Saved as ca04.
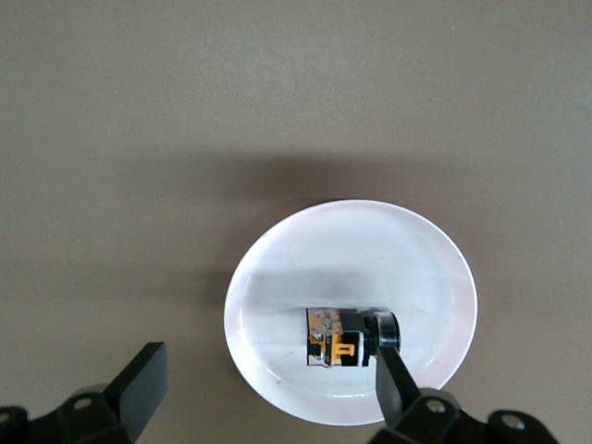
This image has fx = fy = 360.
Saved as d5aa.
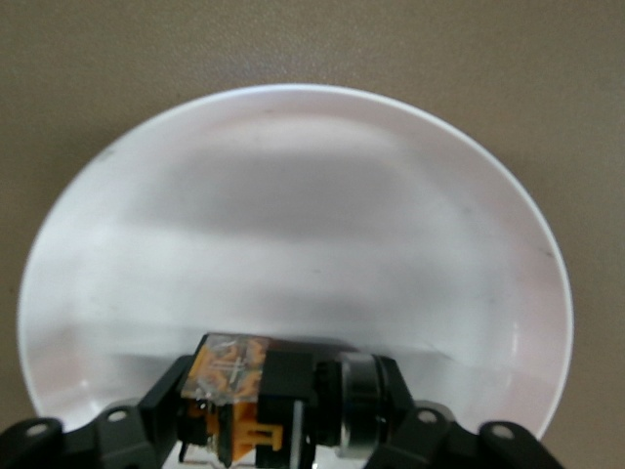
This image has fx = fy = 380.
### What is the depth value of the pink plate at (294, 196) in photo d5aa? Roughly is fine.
Around 5 inches.

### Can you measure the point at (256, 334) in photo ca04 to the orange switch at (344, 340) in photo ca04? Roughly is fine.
Around 3 inches.

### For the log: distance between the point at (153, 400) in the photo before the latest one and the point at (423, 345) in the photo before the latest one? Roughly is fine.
Around 9 inches.

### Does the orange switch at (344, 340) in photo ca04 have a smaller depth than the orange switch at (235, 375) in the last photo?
No.

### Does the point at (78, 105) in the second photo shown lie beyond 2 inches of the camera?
Yes.

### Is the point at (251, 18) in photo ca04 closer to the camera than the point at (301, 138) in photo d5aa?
No.

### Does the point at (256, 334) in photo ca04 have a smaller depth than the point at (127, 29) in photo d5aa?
No.

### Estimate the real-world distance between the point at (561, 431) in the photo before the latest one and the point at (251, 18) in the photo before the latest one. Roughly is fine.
Around 16 inches.

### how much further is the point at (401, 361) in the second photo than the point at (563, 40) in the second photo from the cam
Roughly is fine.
Around 1 inch.

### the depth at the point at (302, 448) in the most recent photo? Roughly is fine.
Around 5 inches.

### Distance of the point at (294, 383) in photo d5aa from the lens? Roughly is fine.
Around 5 inches.

